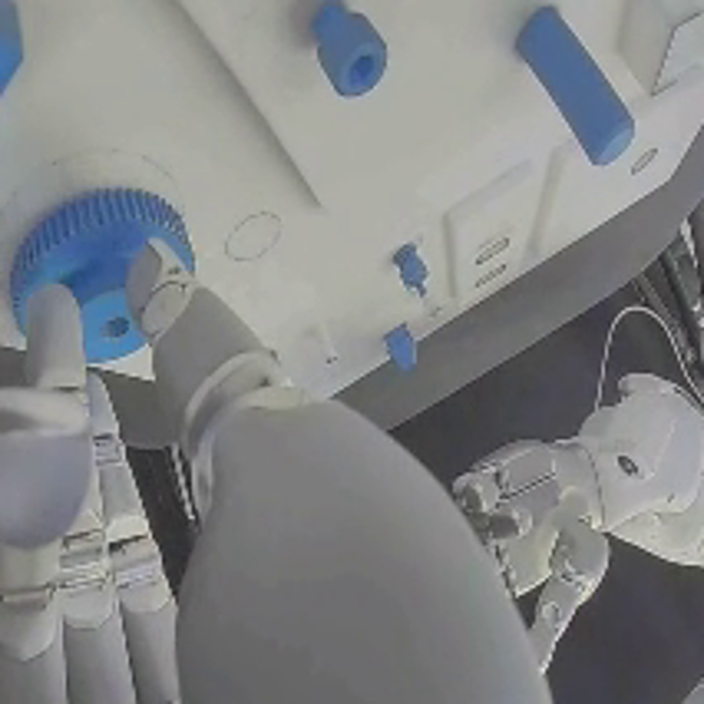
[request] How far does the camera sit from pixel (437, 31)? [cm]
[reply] 11.1 cm
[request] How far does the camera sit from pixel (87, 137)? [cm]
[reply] 9.5 cm
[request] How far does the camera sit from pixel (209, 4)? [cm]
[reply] 7.5 cm
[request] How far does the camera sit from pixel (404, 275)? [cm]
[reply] 23.9 cm
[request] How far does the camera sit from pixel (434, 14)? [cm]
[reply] 10.6 cm
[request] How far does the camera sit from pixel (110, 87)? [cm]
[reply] 8.9 cm
